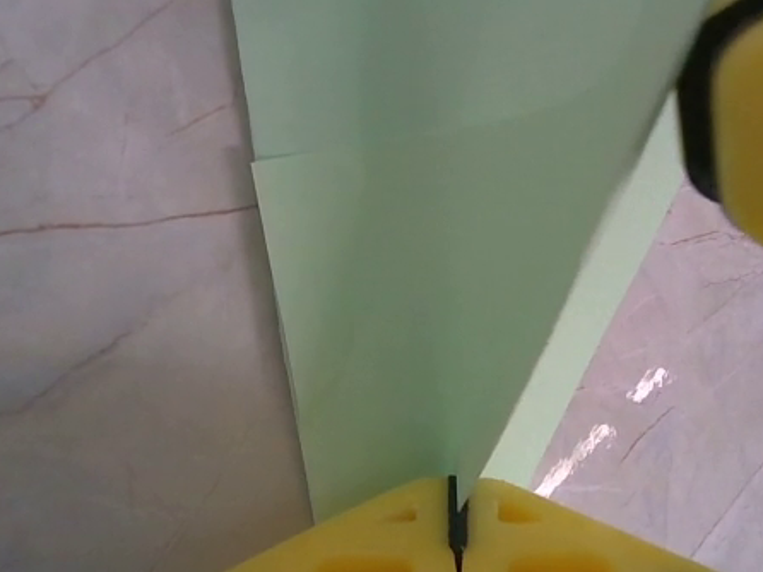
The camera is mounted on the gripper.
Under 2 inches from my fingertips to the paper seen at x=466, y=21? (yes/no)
no

